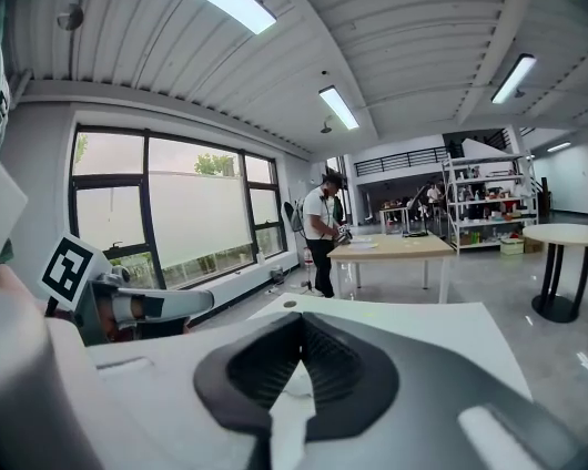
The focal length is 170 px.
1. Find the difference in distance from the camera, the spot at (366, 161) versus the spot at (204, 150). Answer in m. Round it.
By about 2.1 m.
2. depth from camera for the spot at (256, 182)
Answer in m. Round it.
3.2 m or so.
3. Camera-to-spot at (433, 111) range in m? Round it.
The camera is 2.1 m from the spot at (433, 111).
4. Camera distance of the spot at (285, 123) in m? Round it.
Maybe 2.7 m.
